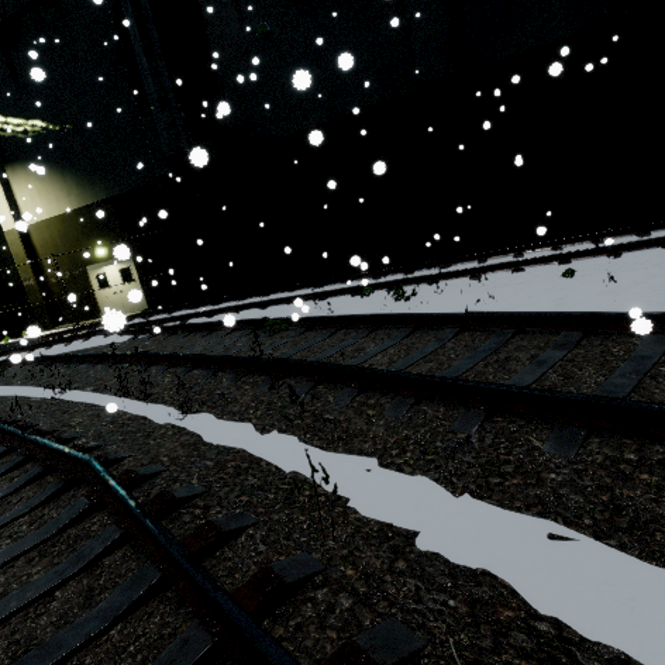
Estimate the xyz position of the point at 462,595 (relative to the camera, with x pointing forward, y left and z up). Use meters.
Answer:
(2.34, -0.65, -1.33)

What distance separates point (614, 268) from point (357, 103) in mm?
9202

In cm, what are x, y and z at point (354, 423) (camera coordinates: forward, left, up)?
(441, -20, -88)

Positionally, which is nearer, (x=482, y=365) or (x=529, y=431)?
(x=529, y=431)

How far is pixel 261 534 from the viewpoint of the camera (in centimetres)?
300

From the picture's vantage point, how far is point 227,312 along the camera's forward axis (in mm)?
12266

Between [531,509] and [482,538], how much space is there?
1.30 feet

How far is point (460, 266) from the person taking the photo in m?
11.8

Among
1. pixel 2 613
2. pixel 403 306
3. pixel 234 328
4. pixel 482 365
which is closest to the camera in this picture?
pixel 2 613

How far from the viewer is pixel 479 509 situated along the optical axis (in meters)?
2.97

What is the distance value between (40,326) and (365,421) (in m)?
23.0

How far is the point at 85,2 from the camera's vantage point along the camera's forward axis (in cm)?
1614

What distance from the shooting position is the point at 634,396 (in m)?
3.75

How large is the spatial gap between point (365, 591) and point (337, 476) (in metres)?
1.28

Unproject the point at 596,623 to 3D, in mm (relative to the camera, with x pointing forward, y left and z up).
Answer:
(2098, -1176, -1301)

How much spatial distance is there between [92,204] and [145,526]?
774 inches

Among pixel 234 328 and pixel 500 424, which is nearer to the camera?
pixel 500 424

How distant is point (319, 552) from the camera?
2.76m

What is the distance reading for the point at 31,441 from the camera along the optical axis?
204 inches

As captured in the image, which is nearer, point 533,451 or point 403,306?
point 533,451

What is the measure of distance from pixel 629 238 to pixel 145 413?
1060 cm

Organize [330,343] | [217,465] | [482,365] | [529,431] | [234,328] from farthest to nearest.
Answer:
[234,328]
[330,343]
[482,365]
[217,465]
[529,431]

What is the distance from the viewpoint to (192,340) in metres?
10.2
